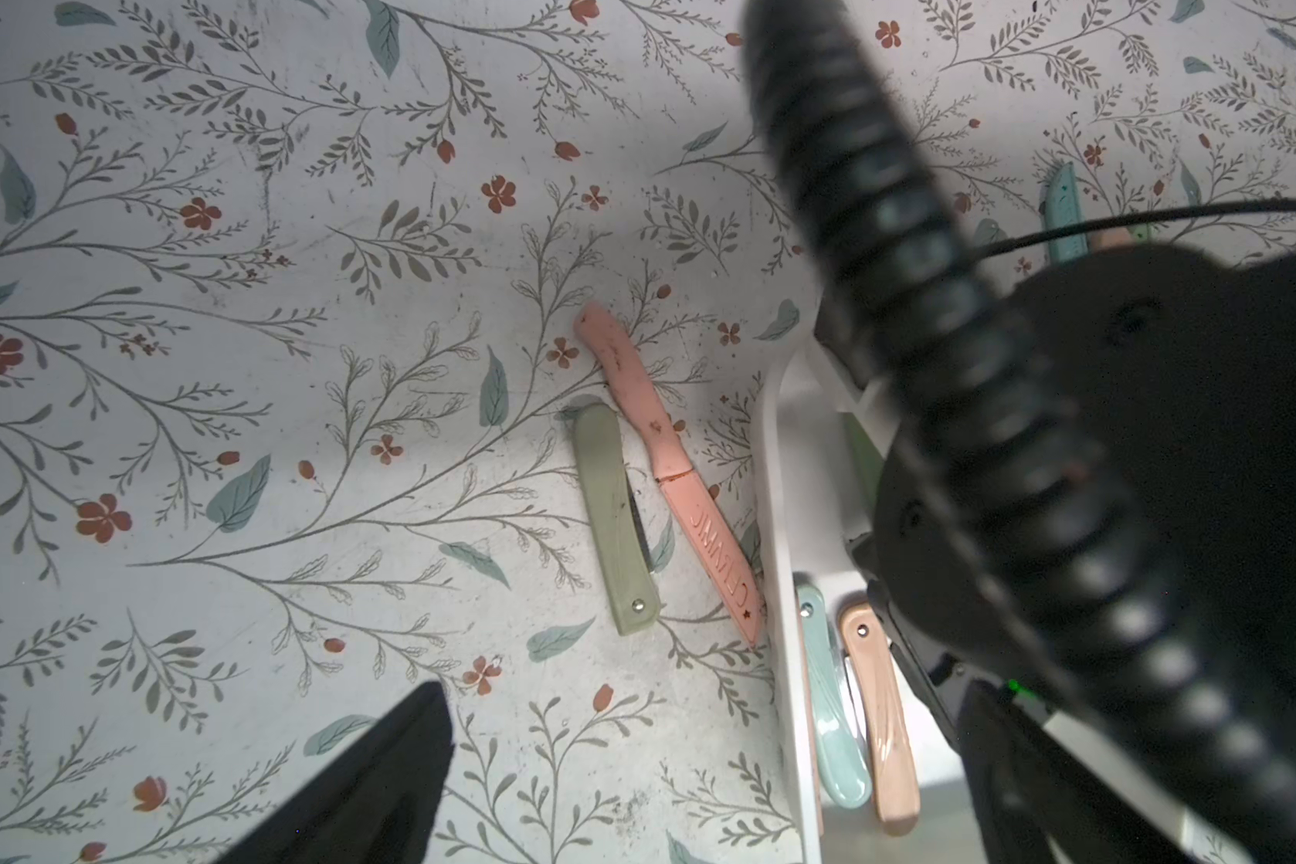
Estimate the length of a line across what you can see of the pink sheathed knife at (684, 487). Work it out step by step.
Physical size ≈ 16.6 cm
Endpoints: (586, 305), (760, 627)
Size in the image = √((760 − 586)² + (627 − 305)²) = 366 px
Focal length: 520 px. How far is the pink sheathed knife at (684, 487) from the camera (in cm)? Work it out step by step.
Depth = focal length × physical size ÷ size in the image = 520 × 16.6 ÷ 366 = 23.6 cm
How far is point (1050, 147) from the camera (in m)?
0.310
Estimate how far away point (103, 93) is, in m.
0.229
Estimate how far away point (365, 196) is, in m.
0.243
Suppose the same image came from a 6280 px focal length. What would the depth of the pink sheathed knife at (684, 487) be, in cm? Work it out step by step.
Depth = focal length × physical size ÷ size in the image = 6280 × 16.6 ÷ 366 = 284.8 cm
